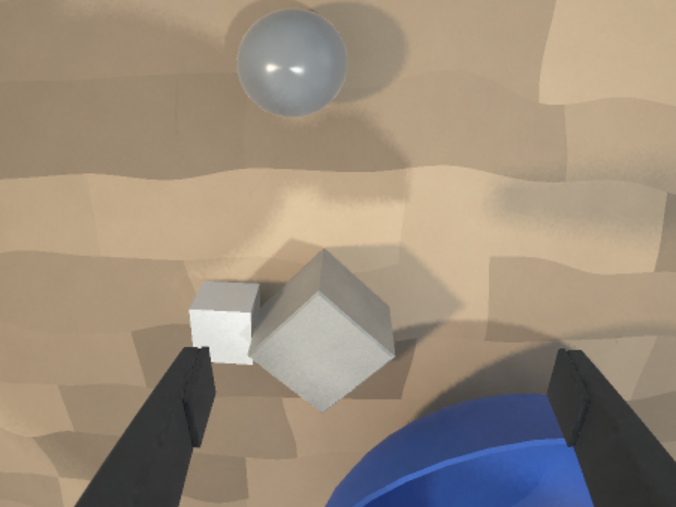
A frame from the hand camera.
Q1. What distance is the point at (307, 314) from the camera at? Report lengths in metres.
A1. Close to 0.209 meters.

Q2. Is the ball seen at (292, 63) or is the cube seen at (323, 332) the farther one from the camera?
A2. The cube, I'd say.

Q3. What's the range from the camera to the point at (482, 265)? Report lengths in metres.
A3. 0.245 meters.

Q4. How far apart are the point at (628, 57) and the ball seen at (292, 63) in real space, point to point? Report lengths in metres.
A4. 0.141 meters or so.

Q5. Need depth of the block seen at (225, 319) from the camera. Report lengths in metres.
A5. 0.229 meters from the camera.

Q6. What's the distance from my viewpoint to the point at (109, 96)? Report lengths in metres.
A6. 0.217 meters, roughly.

Q7. Which is more close to camera, the point at (154, 30) or the point at (42, 413)?
A7. Pretty sure it's the point at (154, 30).

Q8. Is the point at (628, 57) at a shallower depth than the point at (512, 271)?
A8. Yes.

